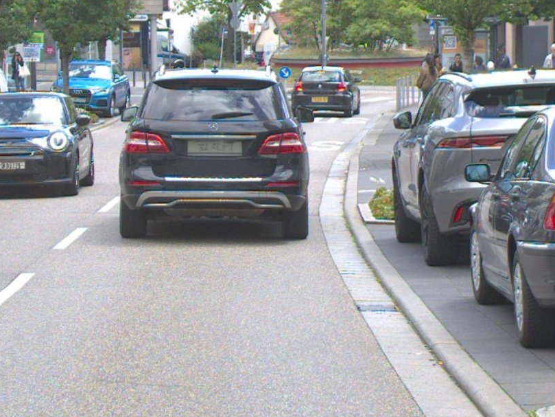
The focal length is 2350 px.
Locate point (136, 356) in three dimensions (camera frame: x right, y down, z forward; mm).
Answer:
(-830, 867, 13839)

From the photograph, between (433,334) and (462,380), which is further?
(433,334)

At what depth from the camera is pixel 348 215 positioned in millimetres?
27774

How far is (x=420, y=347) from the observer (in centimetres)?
1467

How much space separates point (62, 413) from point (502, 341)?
3.91 m

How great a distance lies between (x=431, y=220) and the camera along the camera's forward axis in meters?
22.8

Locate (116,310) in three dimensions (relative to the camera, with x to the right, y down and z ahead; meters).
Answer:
(-1.13, 0.72, 16.58)

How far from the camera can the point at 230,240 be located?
932 inches

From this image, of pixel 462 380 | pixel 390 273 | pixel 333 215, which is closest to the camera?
pixel 462 380

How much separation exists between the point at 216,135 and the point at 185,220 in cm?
125

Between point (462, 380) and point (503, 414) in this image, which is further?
point (462, 380)

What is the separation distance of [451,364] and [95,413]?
2980mm

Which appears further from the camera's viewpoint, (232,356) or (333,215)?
(333,215)

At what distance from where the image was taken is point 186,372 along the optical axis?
1314cm

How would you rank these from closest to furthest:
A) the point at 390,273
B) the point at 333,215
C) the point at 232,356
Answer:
the point at 232,356, the point at 390,273, the point at 333,215

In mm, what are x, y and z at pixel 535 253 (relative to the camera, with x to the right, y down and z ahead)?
(1569, 272, 14380)

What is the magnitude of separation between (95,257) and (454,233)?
3.45 m

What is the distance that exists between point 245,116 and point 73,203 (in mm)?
7511

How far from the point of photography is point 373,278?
1971 cm

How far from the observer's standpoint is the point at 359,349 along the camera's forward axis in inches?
569

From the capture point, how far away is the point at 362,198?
31.1 m

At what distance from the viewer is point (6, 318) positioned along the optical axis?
1591 cm

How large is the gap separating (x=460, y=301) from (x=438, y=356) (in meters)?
2.92
